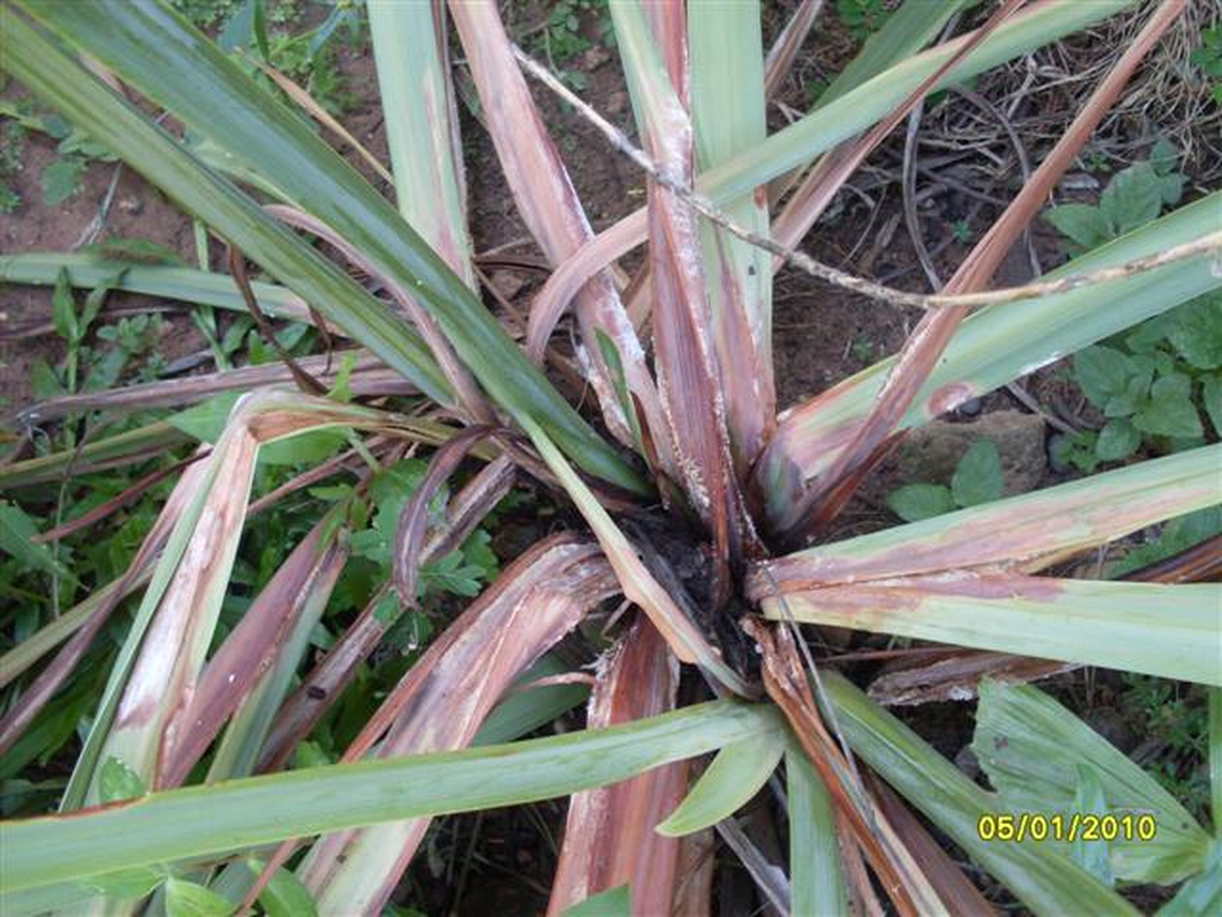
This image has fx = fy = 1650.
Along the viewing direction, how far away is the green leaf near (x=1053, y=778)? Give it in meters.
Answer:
0.762 meters
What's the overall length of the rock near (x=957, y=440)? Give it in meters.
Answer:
0.100 meters
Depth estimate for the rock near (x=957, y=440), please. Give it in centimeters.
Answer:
101.4 centimeters
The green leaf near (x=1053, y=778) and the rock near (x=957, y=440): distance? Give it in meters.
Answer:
0.298 meters
